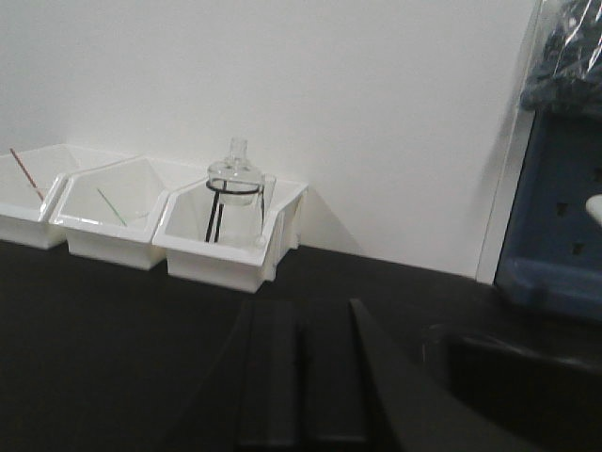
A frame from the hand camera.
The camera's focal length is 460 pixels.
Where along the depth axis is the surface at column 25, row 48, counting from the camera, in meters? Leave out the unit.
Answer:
0.839
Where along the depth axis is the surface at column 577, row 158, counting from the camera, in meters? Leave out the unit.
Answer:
0.651
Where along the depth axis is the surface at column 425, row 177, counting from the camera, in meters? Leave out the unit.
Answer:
0.742
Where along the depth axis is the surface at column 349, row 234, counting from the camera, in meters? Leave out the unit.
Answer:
0.799
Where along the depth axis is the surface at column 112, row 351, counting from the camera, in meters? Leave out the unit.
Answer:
0.483
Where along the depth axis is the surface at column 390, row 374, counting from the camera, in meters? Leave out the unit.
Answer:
0.082
